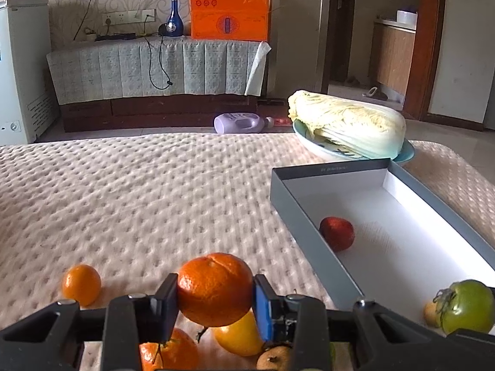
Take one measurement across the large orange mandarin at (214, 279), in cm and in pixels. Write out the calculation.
True size ~ 3.4 cm
Edges: (213, 252), (217, 328)
Size in the image = sqrt((217 - 213)**2 + (328 - 252)**2) = 76 px
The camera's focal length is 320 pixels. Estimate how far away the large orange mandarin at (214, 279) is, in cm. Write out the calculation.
Distance = focal length * true size / size in the image = 320 * 3.4 / 76 = 14.3 cm
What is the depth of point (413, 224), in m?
0.33
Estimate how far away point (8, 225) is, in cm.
31.7
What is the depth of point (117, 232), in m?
0.32
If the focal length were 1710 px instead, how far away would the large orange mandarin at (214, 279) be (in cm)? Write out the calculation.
Distance = focal length * true size / size in the image = 1710 * 3.4 / 76 = 76.5 cm
